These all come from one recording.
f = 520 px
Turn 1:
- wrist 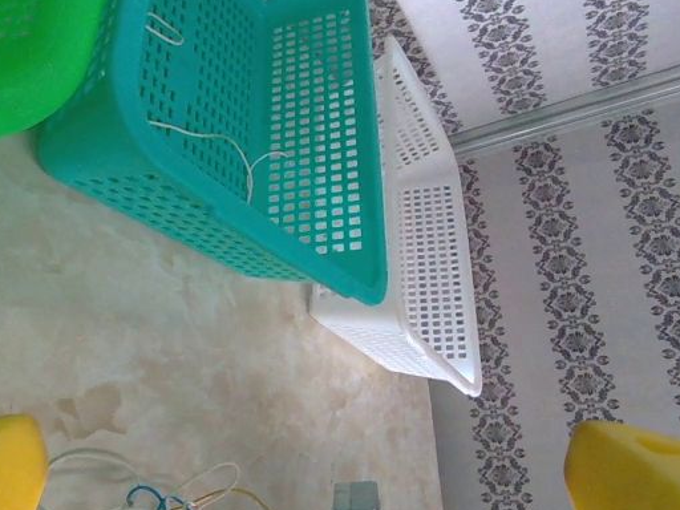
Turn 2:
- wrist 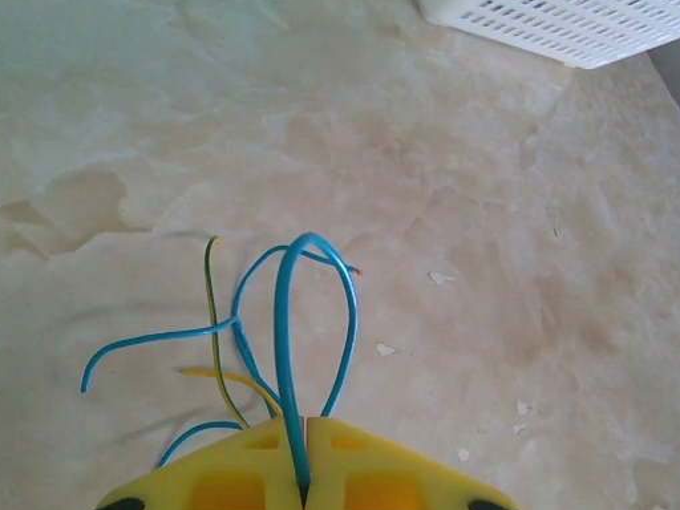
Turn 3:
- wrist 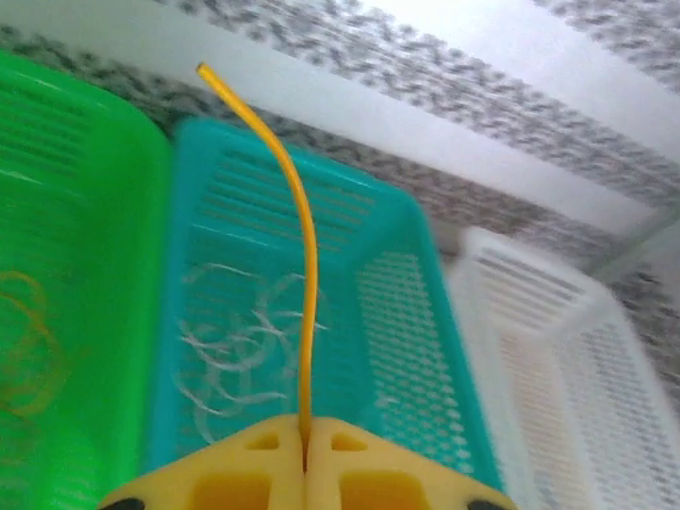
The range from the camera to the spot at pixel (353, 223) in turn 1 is 41 cm.
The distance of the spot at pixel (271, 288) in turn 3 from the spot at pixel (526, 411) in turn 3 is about 34 cm.
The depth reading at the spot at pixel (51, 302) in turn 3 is 38 cm.
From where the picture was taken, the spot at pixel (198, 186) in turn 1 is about 21 cm away.
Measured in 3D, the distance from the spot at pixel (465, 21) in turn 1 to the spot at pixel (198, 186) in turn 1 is 57 cm.
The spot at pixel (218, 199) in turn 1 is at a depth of 23 cm.
